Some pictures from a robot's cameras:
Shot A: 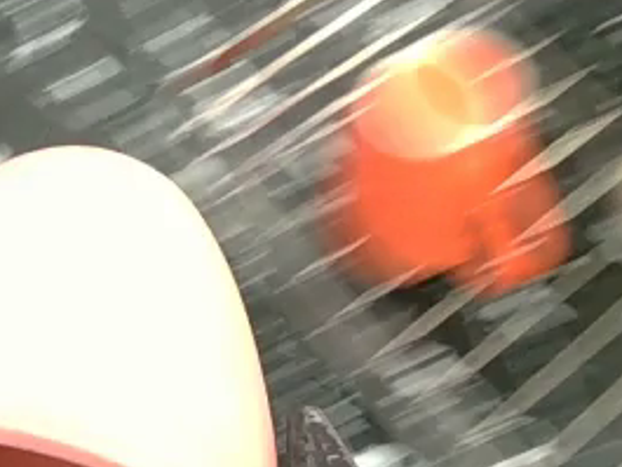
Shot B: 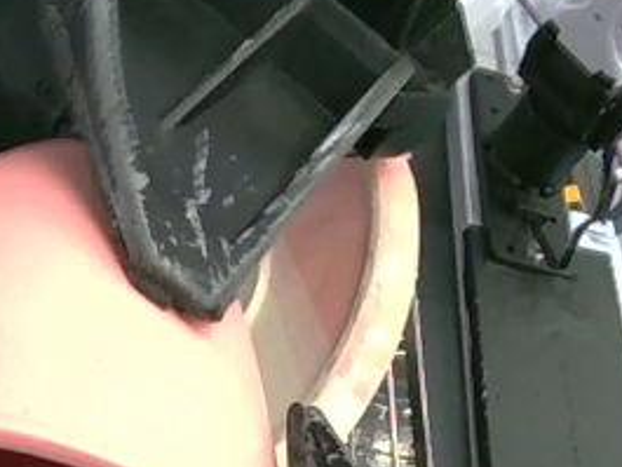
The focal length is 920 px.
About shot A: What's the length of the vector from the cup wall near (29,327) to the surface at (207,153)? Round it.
44 cm
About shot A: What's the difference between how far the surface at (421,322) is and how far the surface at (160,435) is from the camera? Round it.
39 cm
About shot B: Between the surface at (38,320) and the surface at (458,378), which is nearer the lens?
the surface at (38,320)
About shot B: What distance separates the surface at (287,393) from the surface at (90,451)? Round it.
25 cm
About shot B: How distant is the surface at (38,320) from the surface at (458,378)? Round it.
50 cm
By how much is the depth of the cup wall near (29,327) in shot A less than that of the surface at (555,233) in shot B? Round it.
58 cm
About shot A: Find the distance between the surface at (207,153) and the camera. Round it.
54 cm
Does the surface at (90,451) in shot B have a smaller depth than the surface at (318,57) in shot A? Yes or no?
yes
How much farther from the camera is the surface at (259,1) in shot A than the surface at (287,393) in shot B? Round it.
25 cm
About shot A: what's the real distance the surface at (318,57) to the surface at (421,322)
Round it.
18 cm
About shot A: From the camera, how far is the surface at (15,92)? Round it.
55 cm
